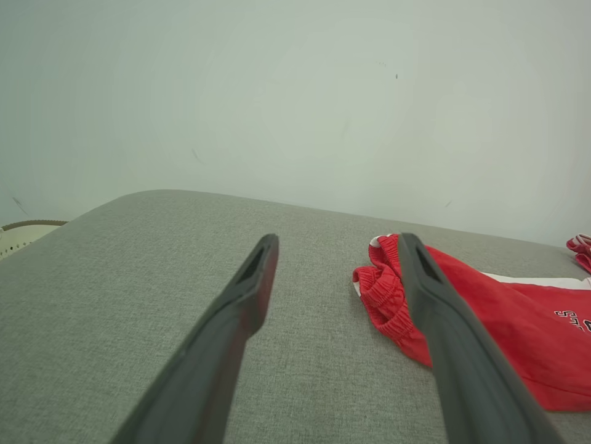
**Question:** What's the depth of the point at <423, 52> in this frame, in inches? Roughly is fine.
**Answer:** About 20 inches.

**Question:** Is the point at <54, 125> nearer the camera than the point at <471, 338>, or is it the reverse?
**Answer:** The point at <471, 338>.

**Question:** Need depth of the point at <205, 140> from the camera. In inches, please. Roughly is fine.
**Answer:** About 25 inches.

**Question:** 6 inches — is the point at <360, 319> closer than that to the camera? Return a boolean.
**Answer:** False

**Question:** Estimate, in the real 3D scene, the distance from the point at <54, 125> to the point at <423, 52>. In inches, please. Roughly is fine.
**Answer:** About 30 inches.

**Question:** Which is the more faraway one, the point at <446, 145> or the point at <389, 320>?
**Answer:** The point at <446, 145>.

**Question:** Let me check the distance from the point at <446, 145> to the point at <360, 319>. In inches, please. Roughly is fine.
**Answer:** About 18 inches.

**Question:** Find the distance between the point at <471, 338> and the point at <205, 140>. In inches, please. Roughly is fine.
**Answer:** About 25 inches.

